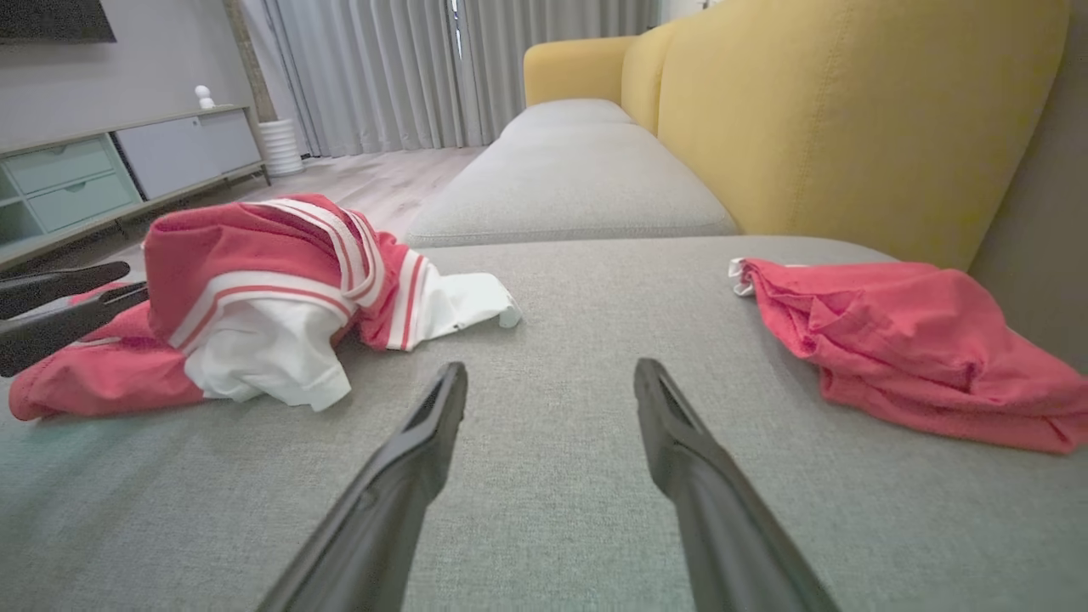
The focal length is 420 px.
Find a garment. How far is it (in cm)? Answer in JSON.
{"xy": [277, 274], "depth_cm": 24.0}
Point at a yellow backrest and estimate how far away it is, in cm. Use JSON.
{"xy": [852, 107], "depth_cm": 49.1}
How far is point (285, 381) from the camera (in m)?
0.250
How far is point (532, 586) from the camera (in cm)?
17.4
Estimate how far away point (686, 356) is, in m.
0.277
